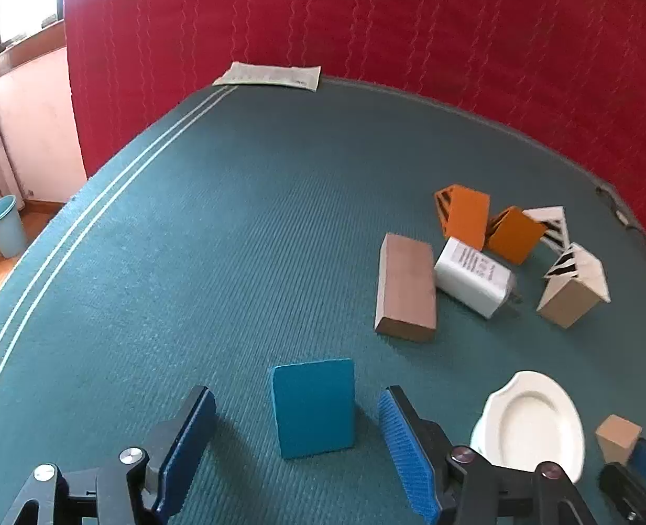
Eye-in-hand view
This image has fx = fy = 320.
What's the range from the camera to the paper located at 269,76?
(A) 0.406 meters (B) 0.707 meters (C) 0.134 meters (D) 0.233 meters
(A) 0.406 meters
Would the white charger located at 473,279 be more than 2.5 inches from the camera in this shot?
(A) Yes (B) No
(A) Yes
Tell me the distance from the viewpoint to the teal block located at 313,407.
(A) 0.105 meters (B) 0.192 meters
(A) 0.105 meters
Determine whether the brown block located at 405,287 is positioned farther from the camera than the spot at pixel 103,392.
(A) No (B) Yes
(B) Yes
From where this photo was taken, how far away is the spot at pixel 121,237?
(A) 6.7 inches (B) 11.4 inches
(A) 6.7 inches
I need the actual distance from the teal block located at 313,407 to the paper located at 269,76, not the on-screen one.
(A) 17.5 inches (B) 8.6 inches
(A) 17.5 inches
